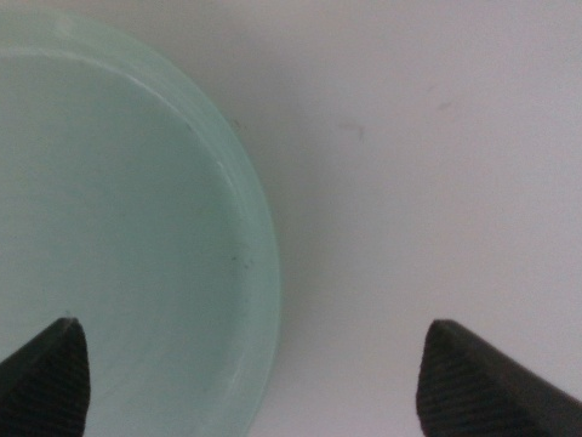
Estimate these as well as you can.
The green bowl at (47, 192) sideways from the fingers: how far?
0.070m left to line up with the green bowl at (47, 192).
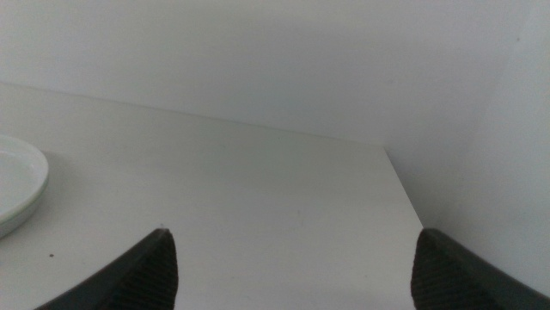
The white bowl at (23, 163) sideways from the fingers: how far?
0.287m left to line up with the white bowl at (23, 163).
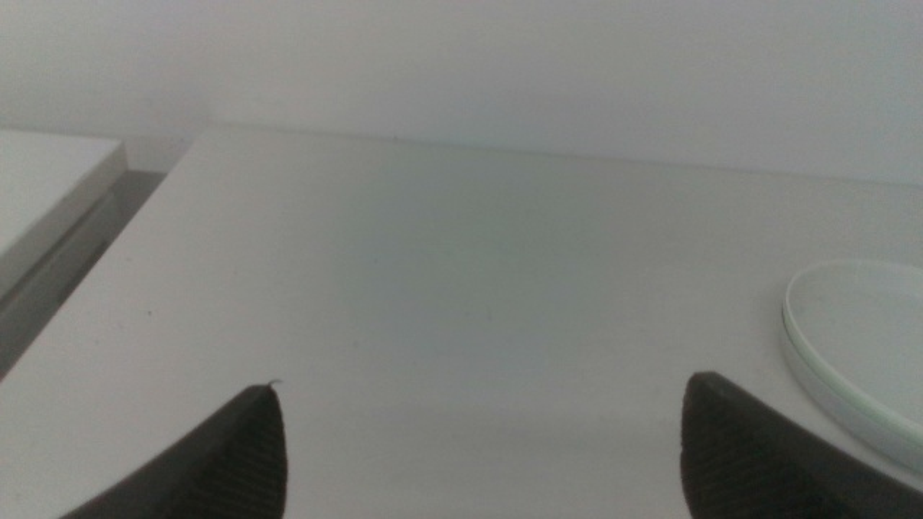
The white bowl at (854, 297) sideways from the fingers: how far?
0.276m right to line up with the white bowl at (854, 297).
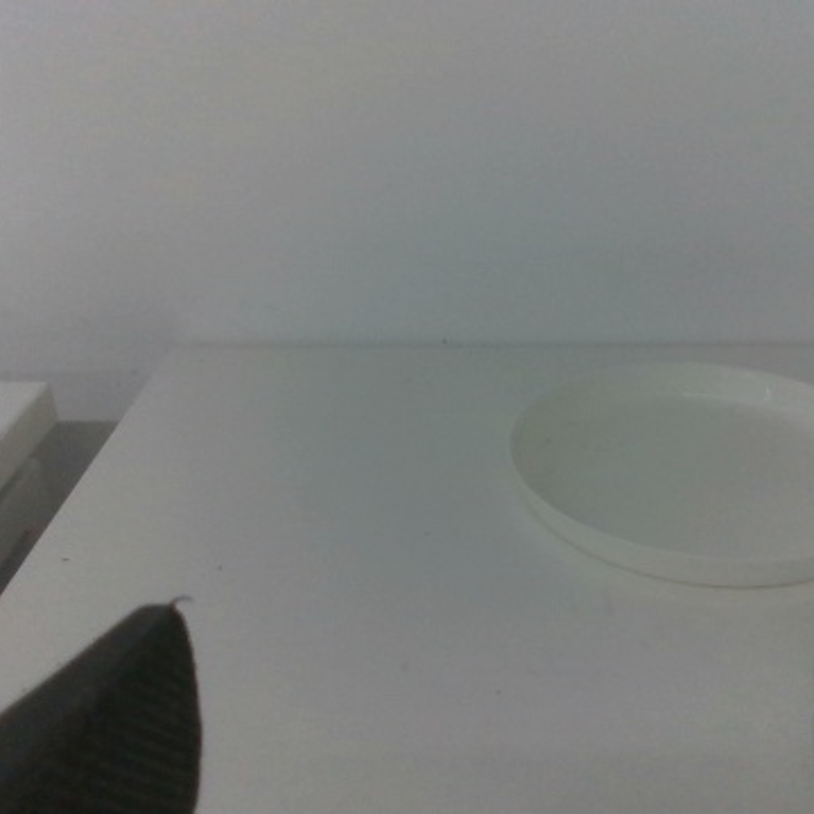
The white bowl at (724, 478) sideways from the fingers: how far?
0.114m right to line up with the white bowl at (724, 478).
